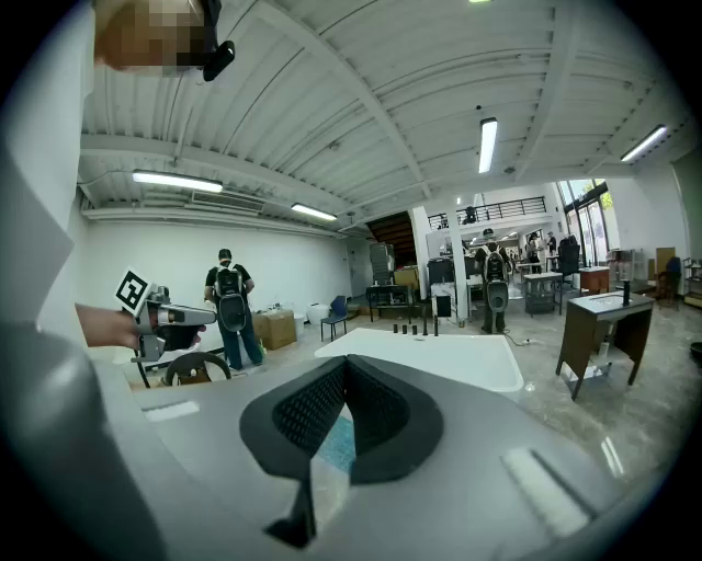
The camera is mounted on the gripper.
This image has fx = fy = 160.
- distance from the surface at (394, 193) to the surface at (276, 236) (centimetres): 243.2
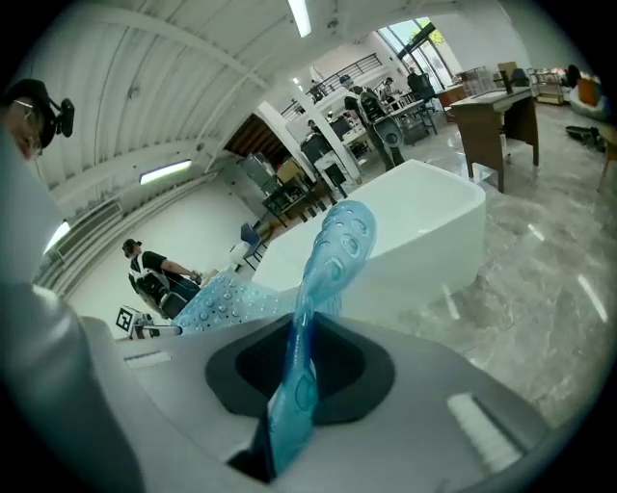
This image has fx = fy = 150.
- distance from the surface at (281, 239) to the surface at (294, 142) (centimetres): 262.1
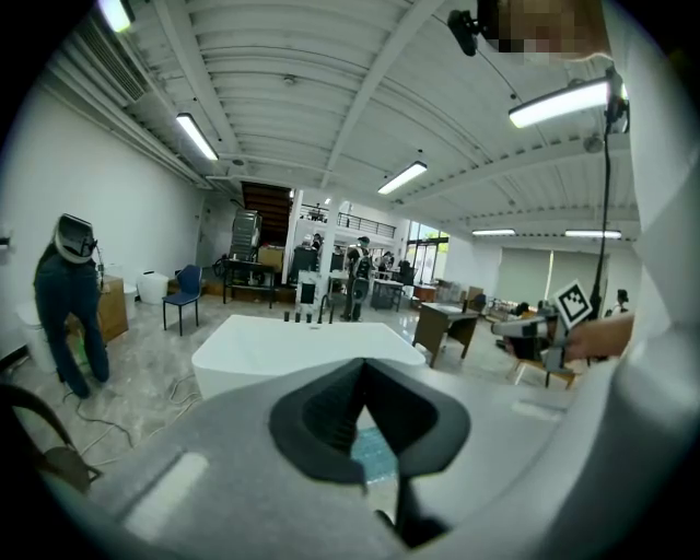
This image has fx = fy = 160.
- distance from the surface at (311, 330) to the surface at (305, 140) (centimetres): 223.9
